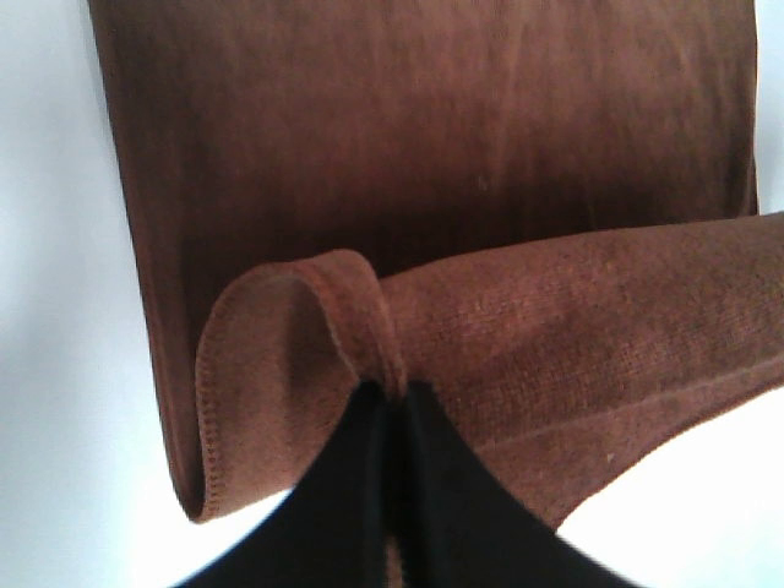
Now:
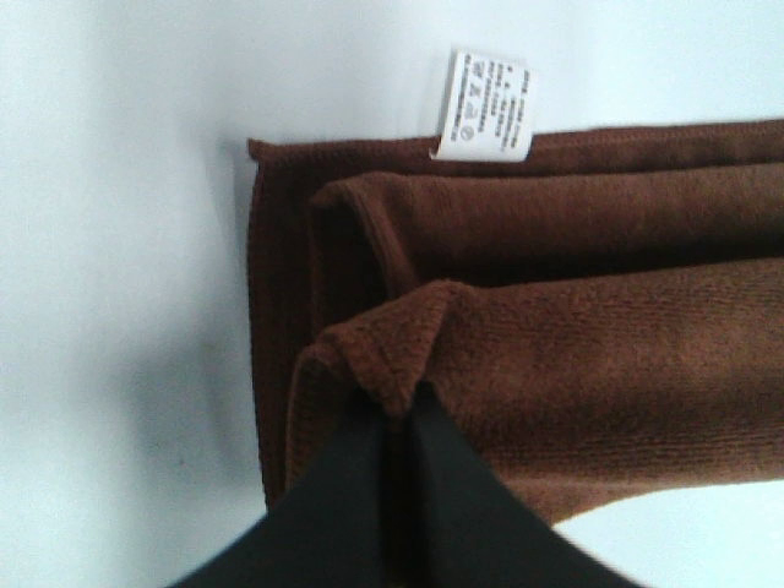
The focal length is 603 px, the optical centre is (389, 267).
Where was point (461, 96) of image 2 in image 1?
out of view
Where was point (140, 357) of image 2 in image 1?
out of view
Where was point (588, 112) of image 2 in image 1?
out of view
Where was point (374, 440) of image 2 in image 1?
on the gripper
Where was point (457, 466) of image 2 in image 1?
on the gripper
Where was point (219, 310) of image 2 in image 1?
out of view
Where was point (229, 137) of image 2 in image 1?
out of view
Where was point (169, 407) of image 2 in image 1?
out of view
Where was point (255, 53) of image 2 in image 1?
out of view
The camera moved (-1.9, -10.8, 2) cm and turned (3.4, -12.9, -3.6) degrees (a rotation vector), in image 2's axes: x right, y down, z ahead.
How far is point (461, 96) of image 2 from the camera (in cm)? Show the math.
Match in image 1: out of view, so can't triangulate
Depth by eye ≈ 18.4 cm
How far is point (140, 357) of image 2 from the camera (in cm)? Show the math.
Match in image 1: out of view, so can't triangulate
Depth by eye ≈ 16.4 cm
